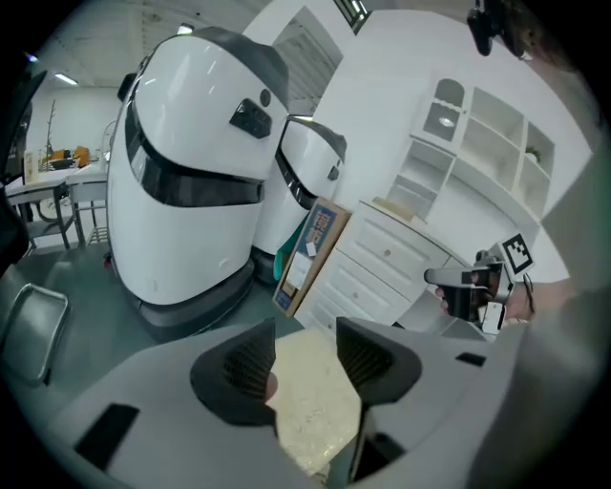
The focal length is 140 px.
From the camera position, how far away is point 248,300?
2.671 ft

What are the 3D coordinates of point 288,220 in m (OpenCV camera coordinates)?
(-0.089, -0.142, 0.812)

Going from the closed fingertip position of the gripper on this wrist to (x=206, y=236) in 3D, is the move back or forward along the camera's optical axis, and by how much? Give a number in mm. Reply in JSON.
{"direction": "forward", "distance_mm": 286}

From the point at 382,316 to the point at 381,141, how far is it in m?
1.185

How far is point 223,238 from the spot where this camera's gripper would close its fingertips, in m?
0.471

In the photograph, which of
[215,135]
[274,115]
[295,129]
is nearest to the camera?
[215,135]

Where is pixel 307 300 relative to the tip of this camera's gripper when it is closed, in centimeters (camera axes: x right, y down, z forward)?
(1.1, 24.3, 63.2)

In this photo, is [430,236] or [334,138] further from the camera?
[334,138]

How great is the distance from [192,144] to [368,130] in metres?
1.260

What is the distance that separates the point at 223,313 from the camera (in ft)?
1.924

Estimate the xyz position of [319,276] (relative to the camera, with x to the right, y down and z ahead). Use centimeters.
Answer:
(7.2, 15.3, 68.4)

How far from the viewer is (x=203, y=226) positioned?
37.1 cm

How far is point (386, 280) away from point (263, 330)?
54.7 cm

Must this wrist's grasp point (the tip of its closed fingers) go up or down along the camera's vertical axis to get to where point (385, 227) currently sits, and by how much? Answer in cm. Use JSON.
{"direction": "up", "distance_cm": 11.8}

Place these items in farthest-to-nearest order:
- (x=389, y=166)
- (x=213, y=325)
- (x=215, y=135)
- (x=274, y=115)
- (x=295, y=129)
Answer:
(x=389, y=166) → (x=295, y=129) → (x=213, y=325) → (x=274, y=115) → (x=215, y=135)

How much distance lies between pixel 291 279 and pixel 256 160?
58.1 centimetres

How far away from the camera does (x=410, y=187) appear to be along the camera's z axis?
2.485 feet

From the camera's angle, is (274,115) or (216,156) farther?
(274,115)

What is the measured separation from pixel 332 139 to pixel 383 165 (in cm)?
47.3

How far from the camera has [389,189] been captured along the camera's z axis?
2.710ft

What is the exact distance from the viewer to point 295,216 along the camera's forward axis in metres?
0.815

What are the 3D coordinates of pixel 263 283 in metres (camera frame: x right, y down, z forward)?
(-0.280, 0.265, 0.963)

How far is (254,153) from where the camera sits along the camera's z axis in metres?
0.425

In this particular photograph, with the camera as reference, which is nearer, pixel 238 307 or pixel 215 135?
pixel 215 135

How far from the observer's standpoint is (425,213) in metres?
0.793

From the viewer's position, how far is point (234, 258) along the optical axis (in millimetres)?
584

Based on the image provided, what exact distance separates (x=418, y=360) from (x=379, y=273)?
1.764 ft
